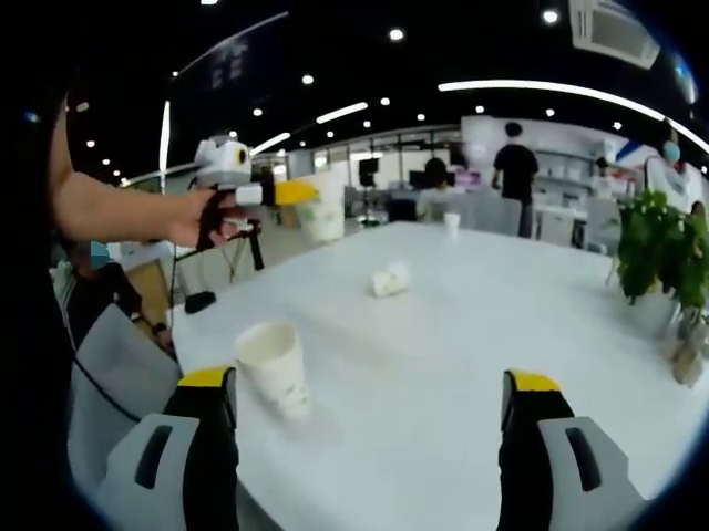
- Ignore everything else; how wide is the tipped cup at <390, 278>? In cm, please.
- 9 cm wide.
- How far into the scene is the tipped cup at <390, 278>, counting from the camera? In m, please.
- It's about 0.49 m away.
